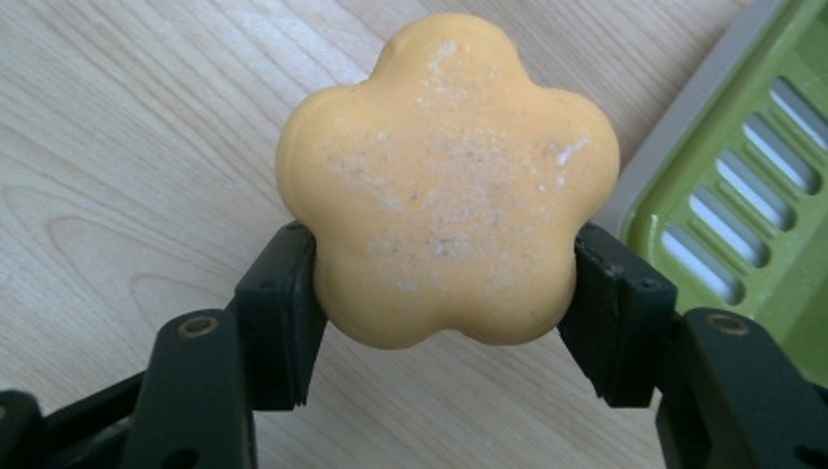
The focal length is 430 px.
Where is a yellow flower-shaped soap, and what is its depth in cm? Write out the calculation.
Pixel: (446, 180)
Opposite edges: (313, 96), (569, 298)
Apparent size = sqrt((569 - 313)^2 + (298 - 96)^2) = 326 px
Actual size ≈ 5.8 cm
Distance from the camera = focal length * actual size / apparent size = 430 * 5.8 / 326 = 7.7 cm
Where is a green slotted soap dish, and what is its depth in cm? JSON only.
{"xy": [750, 196], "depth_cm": 15.9}
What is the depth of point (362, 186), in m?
0.070
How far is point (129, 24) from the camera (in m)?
0.131
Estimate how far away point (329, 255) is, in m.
0.075
